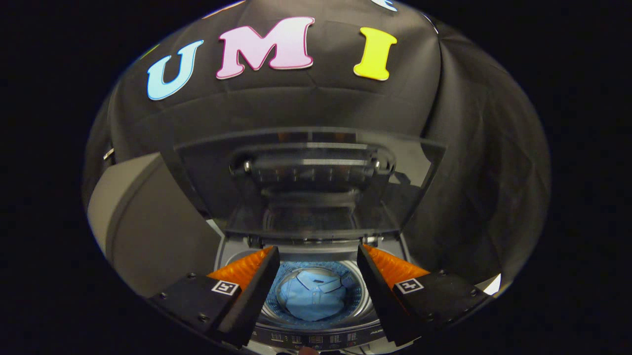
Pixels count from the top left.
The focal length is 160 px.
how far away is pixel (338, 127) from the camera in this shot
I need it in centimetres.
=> Around 60.9 centimetres
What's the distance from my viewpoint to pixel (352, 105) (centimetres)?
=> Around 54.2 centimetres
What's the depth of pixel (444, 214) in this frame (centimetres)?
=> Around 56.3 centimetres
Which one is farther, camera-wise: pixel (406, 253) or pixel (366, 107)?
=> Pixel (366, 107)
